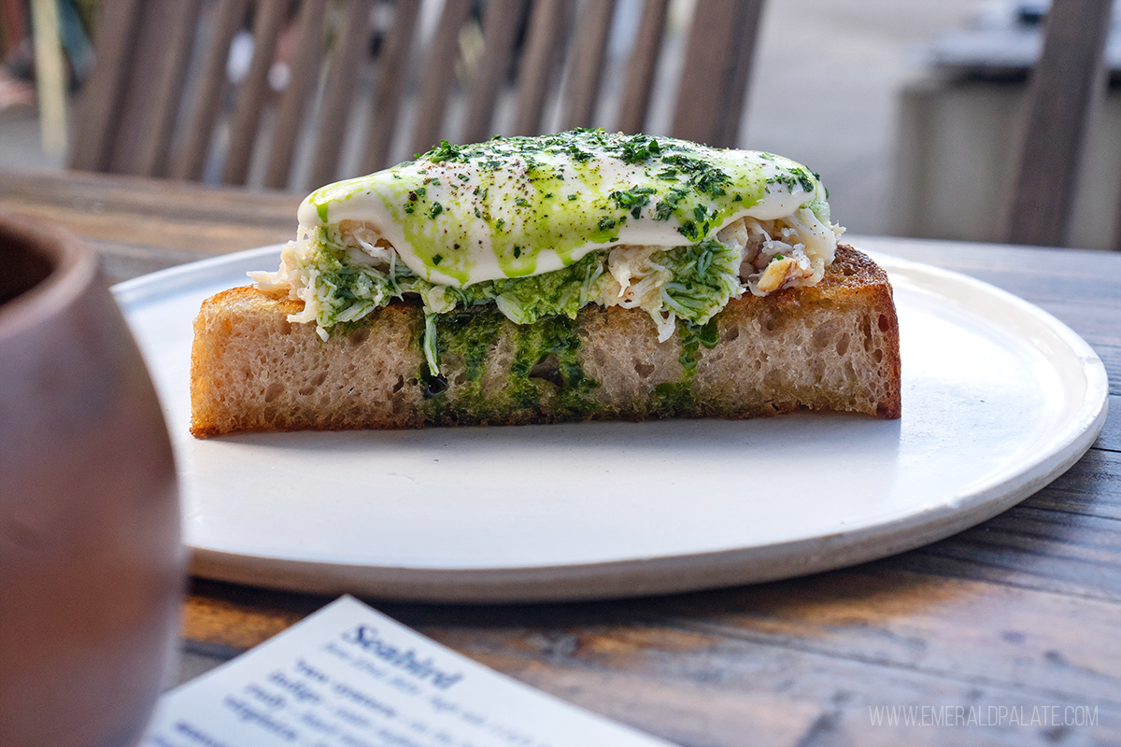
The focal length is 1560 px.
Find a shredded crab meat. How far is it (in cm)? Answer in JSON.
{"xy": [621, 279], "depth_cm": 33.7}
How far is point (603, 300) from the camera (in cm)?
34.4
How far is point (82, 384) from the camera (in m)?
0.20
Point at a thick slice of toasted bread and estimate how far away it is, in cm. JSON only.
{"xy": [549, 364], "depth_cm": 35.2}
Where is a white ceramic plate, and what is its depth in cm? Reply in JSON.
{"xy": [632, 475], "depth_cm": 30.8}
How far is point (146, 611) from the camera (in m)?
0.21
